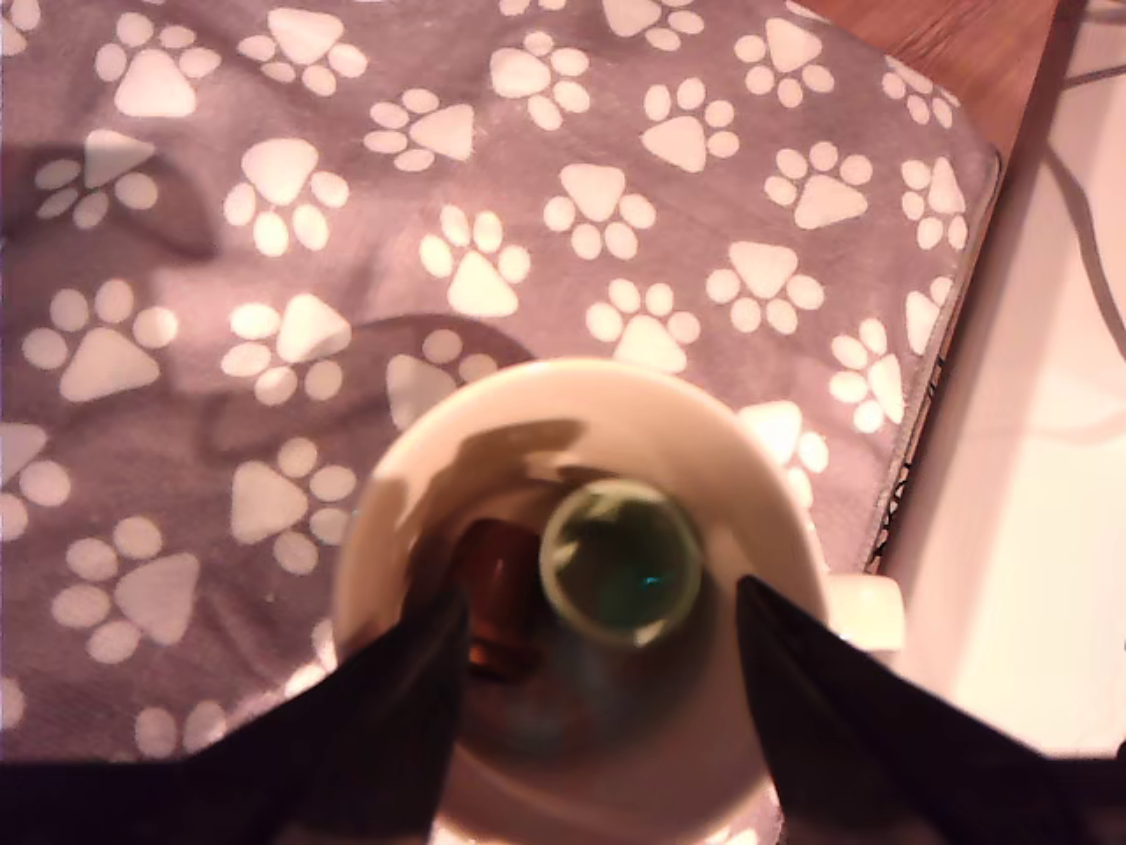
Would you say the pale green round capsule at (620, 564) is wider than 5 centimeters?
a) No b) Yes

a

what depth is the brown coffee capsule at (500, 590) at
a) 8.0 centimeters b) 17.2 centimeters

b

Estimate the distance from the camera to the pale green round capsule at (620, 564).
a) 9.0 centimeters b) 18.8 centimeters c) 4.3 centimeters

b

